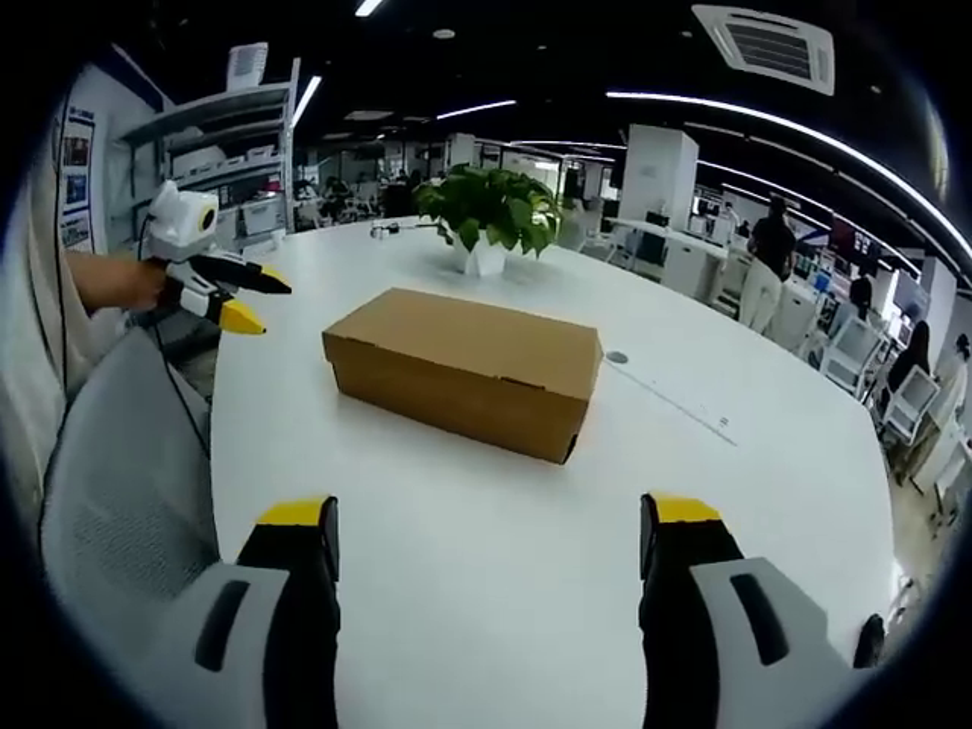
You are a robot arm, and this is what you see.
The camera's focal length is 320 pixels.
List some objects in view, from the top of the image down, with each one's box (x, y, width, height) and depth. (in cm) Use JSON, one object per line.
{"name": "green potted plant", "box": [415, 166, 145, 110], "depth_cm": 68.4}
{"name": "white office chair", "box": [603, 225, 38, 45], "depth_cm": 433.0}
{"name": "white office chair", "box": [711, 249, 41, 68], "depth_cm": 223.6}
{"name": "brown cardboard box", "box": [323, 289, 278, 174], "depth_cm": 28.1}

